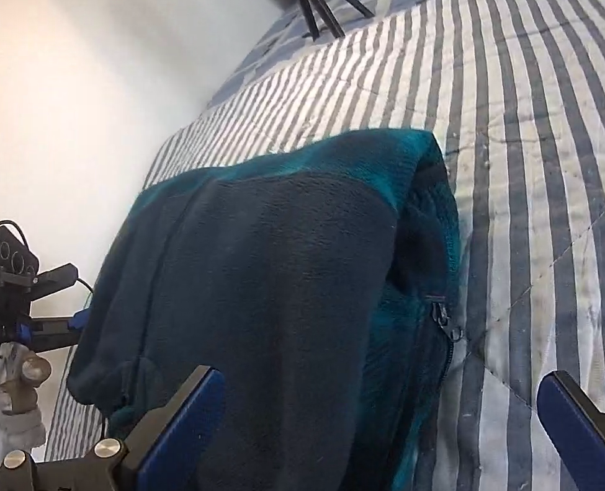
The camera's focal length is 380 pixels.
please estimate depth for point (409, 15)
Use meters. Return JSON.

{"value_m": 0.412}

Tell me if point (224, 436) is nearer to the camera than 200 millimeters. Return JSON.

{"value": true}

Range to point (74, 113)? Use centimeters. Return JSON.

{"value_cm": 56.9}

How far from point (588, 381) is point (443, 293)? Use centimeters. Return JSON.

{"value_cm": 7.6}

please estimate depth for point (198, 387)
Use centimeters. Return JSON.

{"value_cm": 9.7}

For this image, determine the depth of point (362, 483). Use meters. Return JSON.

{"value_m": 0.122}

